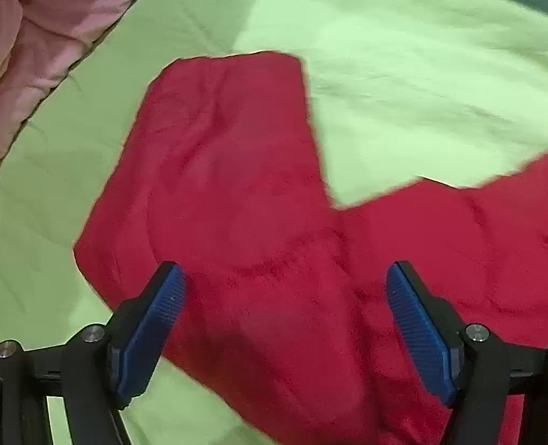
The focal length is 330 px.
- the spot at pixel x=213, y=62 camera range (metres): 0.19
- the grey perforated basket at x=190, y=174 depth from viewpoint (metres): Grey perforated basket not found.
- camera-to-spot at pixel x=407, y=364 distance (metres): 0.13
